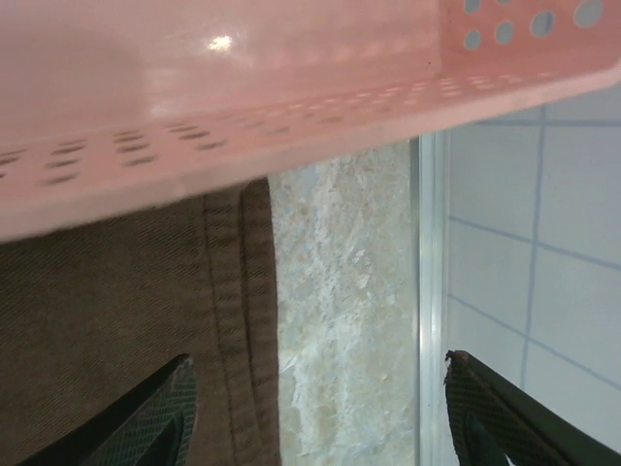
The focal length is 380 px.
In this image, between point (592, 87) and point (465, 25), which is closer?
point (592, 87)

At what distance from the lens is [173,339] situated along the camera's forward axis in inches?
6.08

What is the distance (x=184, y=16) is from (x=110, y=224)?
7.9 cm

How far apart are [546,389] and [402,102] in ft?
0.74

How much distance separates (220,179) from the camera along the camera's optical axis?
0.240 feet

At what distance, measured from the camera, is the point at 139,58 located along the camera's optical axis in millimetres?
130

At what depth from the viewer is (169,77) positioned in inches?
5.35

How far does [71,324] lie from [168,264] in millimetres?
39

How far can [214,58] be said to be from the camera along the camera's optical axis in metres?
0.14

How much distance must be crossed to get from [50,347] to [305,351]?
11.1 centimetres

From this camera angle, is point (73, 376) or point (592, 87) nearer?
point (592, 87)

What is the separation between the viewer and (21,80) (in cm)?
11.8

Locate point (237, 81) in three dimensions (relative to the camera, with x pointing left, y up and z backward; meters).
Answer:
(0.030, 0.059, -0.147)

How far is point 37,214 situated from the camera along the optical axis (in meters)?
0.06

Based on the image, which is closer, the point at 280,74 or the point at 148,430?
the point at 148,430

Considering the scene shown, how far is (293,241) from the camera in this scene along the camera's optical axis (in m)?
0.18

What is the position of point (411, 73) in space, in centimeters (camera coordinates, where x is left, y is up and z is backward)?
(-4.7, 7.7, -18.3)

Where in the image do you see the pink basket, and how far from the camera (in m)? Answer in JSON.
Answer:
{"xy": [292, 86], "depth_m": 0.158}
